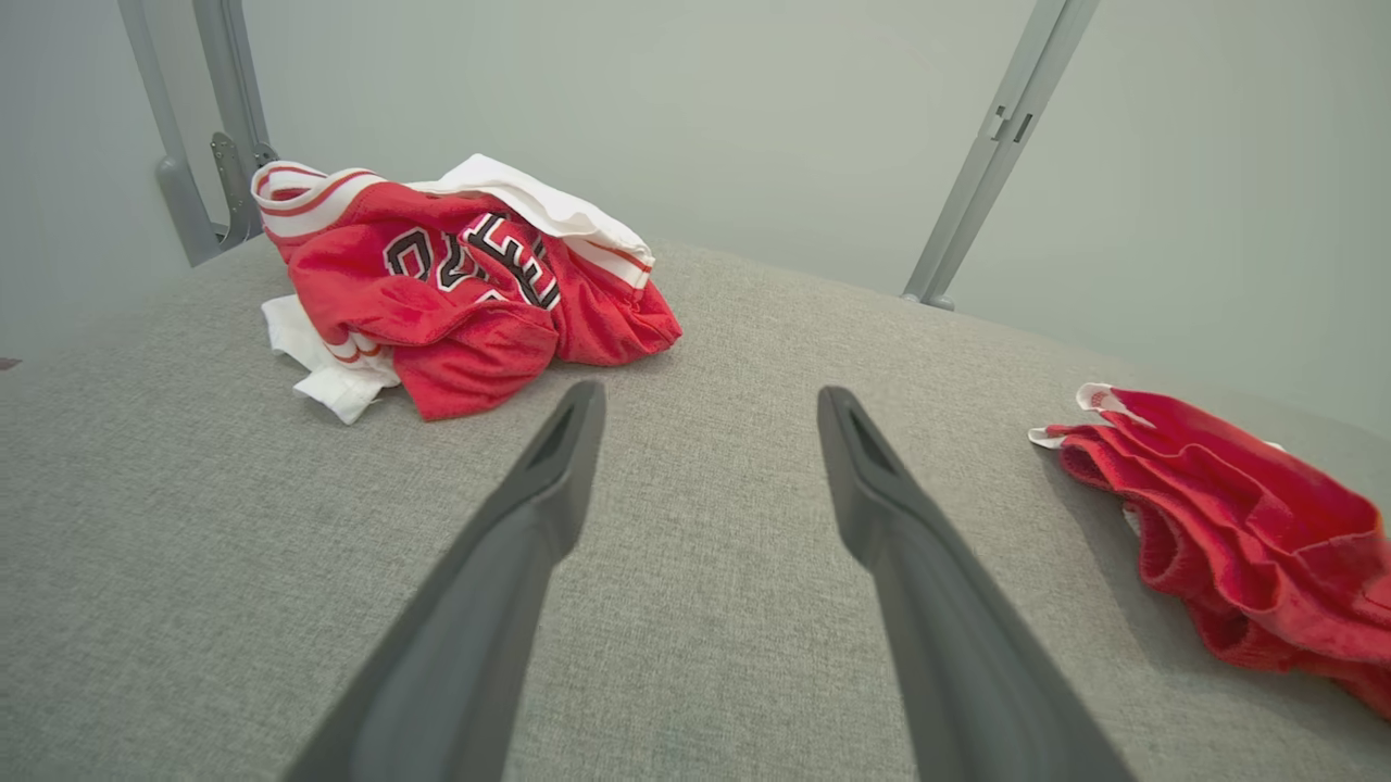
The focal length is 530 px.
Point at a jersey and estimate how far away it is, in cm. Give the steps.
Location: (468, 294)
Opposite edges: (296, 291), (652, 282)
Span in pixels = √((652 - 296)² + (291 - 282)²) = 356 px
Real span ≈ 15.5 cm
Distance = focal length × real span / span in pixels = 530 × 15.5 / 356 = 23.1 cm
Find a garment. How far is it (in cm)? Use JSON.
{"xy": [1238, 522], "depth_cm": 19.8}
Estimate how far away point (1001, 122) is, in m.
0.611
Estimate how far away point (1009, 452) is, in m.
0.283
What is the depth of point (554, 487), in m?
0.078
